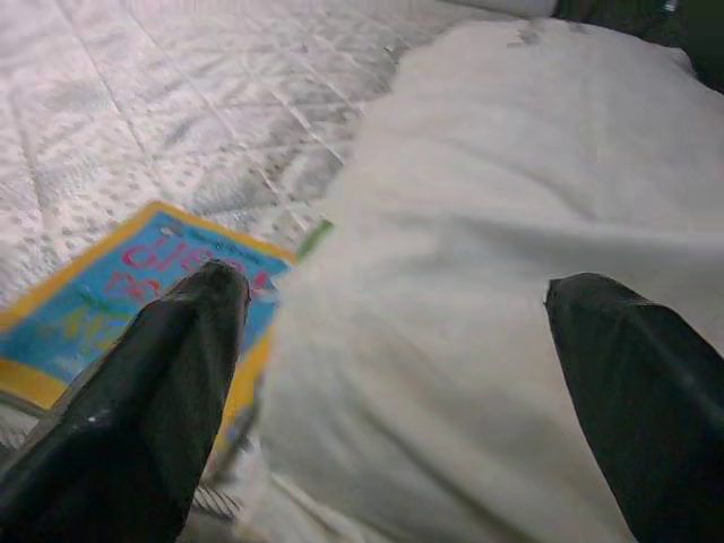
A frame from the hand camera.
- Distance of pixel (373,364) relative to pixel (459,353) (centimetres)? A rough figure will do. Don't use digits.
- Four centimetres.
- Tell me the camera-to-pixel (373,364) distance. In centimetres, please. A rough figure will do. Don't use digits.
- Twenty centimetres.
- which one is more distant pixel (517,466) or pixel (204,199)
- Pixel (204,199).
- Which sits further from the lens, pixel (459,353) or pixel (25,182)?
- Pixel (25,182).
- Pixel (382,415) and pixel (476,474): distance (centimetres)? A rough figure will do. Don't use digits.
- Four centimetres.
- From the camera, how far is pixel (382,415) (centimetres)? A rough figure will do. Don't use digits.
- Nineteen centimetres.
